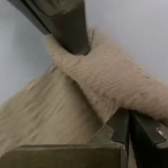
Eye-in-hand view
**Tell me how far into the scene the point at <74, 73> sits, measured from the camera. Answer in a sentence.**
The distance between the lens and the point at <74, 73> is 11.4 centimeters.

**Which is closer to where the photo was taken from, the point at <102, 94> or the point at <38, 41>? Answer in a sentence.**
For the point at <102, 94> versus the point at <38, 41>, closer to the camera is the point at <102, 94>.

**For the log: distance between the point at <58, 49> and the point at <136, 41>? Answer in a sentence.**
The vector from the point at <58, 49> to the point at <136, 41> has a length of 6.3 centimeters.

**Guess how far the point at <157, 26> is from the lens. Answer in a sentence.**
The point at <157, 26> lies at roughly 12.7 centimeters from the camera.

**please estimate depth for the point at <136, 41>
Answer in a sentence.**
The point at <136, 41> sits 12.7 centimeters from the camera.

